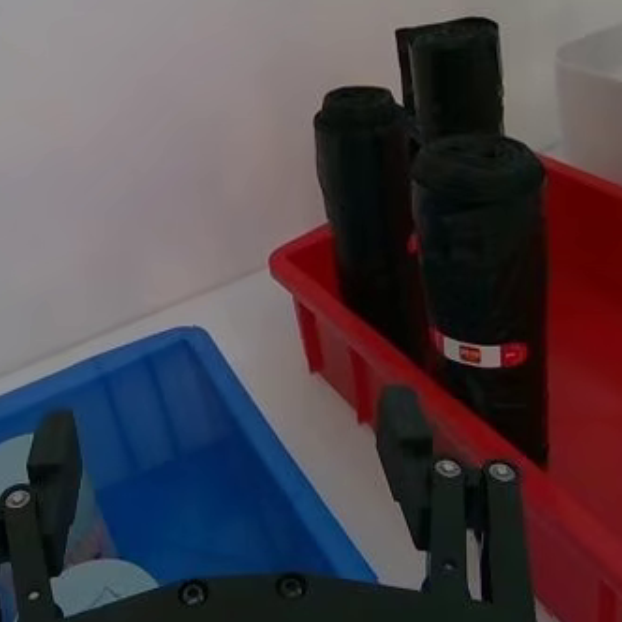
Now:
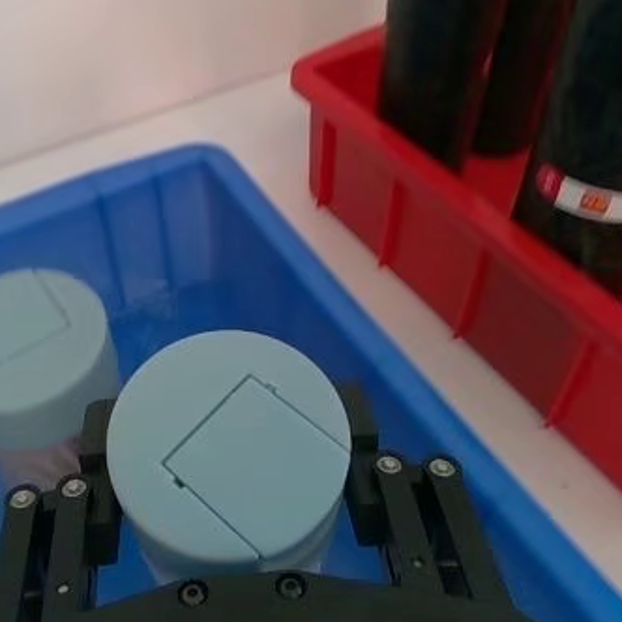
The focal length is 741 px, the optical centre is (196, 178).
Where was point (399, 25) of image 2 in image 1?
[336, 221]
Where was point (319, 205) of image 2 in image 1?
[312, 372]
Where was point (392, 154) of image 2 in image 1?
[341, 325]
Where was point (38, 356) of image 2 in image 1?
hidden
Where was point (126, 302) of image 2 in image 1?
[137, 465]
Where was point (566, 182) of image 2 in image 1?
[445, 340]
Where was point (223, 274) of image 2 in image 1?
[218, 437]
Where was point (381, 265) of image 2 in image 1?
[360, 422]
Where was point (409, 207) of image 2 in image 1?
[367, 369]
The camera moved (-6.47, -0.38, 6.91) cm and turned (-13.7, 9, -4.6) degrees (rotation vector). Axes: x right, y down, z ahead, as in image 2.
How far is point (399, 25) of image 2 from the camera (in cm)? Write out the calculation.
Match in image 1: (336, 221)
Lens distortion: small
With the camera's turn undone = (336, 221) rotated by (13.7, -9, 4.6) degrees = (222, 49)
Parallax in x = 222 - 399 = -177 px
Pixels from centre = 222 - 196 = 26 px
Depth = (focal length · move right - pixels from centre · move ahead) / parallax = (741 · (-6.47) - 26 · 6.91) / (-177) = (-4794.27 - 179.66) / (-177) = -4973.93 / (-177) = 28.1 cm
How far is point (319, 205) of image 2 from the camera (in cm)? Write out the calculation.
Match in image 1: (312, 372)
Lens distortion: small
With the camera's turn undone = (312, 372) rotated by (13.7, -9, 4.6) degrees = (184, 193)
Parallax in x = 184 - 319 = -135 px
Pixels from centre = 184 - 196 = -12 px
Depth = (focal length · move right - pixels from centre · move ahead) / parallax = (741 · (-6.47) - (-12) · 6.91) / (-135) = (-4794.27 - (-82.92)) / (-135) = -4711.35 / (-135) = 34.9 cm
